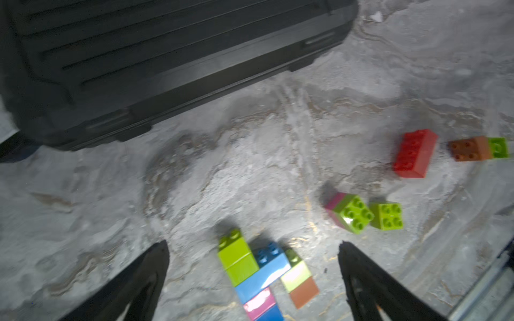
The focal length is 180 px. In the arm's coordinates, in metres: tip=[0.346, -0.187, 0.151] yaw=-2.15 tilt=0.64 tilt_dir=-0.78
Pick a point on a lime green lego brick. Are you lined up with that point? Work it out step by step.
Lime green lego brick: pixel (295, 276)
Where the gripper would land if lowered vertically: (237, 211)
Error right in the picture ≈ 0.064 m
Error up in the picture ≈ -0.065 m
Picture right, in the arm's axes = (cos(yaw), sin(yaw)) = (cos(-2.15), sin(-2.15)) = (-0.547, -0.837)
Picture up, in the arm's axes = (-sin(yaw), cos(yaw)) = (0.837, -0.547)
Move = error right × picture right + error up × picture up = 0.064 × (-0.547, -0.837) + (-0.065) × (0.837, -0.547) = (-0.089, -0.018) m
Target = tip + move = (0.346, -0.187) + (-0.089, -0.018) = (0.257, -0.205) m
Distance to move = √((-0.089)² + (-0.018)²) = 0.091 m
Lined up (within 0.02 m)? 0.091 ≥ 0.02, so no
